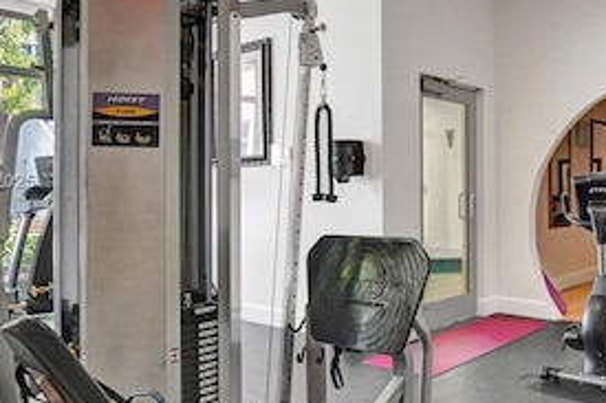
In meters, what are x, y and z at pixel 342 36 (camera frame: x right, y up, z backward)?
(0.34, 1.29, -4.92)

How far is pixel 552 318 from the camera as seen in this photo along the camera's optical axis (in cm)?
512

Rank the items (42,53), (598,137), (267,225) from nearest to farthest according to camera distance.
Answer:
1. (42,53)
2. (267,225)
3. (598,137)

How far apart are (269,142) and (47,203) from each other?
169 cm

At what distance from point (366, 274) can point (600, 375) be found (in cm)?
196

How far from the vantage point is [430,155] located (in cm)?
529

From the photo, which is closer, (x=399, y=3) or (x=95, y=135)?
(x=95, y=135)

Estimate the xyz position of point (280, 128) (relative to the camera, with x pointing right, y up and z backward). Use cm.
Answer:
(-14, 63, -562)

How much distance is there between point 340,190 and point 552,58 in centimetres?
220

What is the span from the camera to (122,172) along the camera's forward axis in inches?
91.2

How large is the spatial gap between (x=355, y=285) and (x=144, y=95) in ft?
3.28

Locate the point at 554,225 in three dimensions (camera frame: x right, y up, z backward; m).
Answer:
(2.88, -0.29, -6.77)

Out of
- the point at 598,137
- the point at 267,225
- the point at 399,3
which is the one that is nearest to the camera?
the point at 399,3

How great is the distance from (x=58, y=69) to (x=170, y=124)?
0.45m

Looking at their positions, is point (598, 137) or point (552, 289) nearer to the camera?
point (552, 289)

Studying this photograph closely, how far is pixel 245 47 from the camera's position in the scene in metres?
5.86

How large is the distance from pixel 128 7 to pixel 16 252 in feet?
11.1

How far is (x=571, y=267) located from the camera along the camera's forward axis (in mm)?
7035

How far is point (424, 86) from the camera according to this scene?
505 cm

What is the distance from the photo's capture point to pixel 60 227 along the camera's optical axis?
8.06ft

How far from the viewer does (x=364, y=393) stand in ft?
12.2

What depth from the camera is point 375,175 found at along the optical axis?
15.2 feet

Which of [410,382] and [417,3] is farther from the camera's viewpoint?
[417,3]
